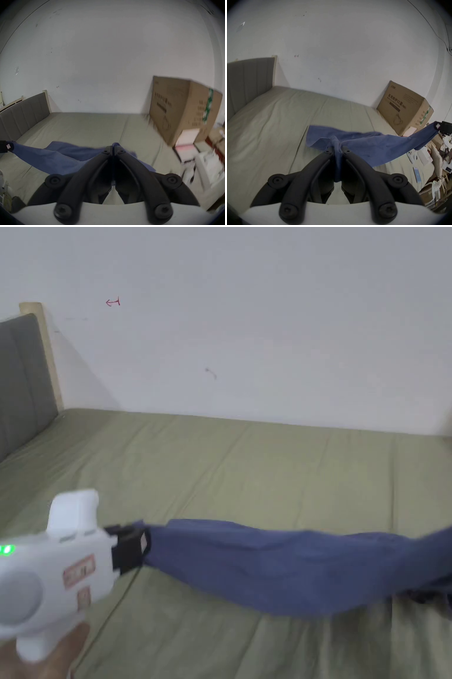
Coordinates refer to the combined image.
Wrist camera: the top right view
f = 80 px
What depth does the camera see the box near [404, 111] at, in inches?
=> 29.4 in
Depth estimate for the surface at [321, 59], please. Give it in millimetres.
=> 786 mm
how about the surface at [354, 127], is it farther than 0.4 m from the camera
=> Yes
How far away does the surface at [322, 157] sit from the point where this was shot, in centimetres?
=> 7.9 cm
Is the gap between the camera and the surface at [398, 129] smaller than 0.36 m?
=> No
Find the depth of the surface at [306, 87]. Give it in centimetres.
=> 92.7 cm
